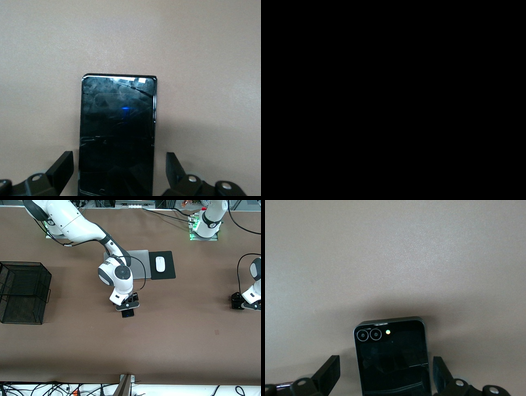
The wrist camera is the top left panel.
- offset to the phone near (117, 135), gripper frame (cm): 0.3 to the left, 2.6 up and 1.0 back
